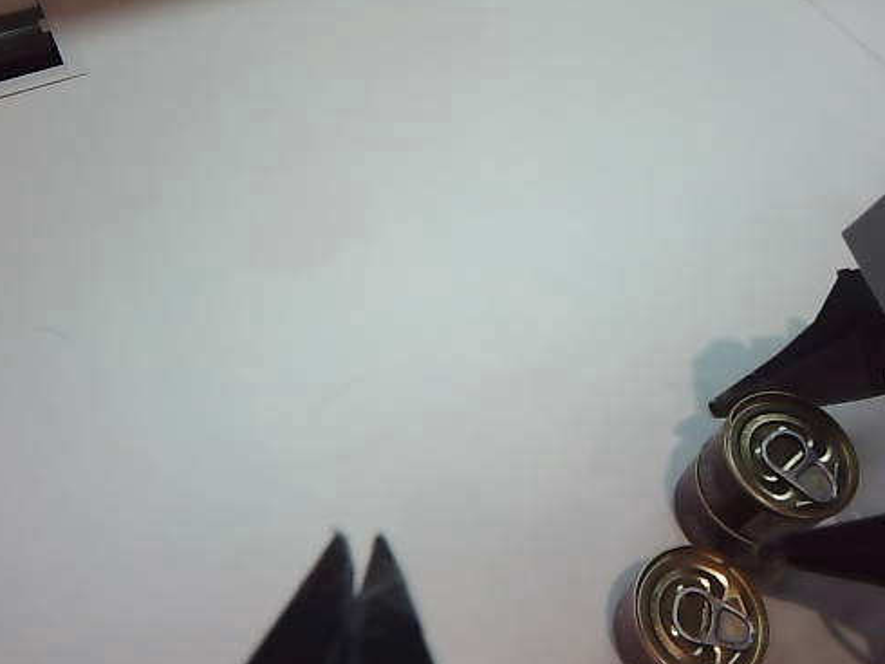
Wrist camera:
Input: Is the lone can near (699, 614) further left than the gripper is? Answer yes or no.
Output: No.
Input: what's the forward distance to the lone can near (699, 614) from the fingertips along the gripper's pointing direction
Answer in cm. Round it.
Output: Still 15 cm.
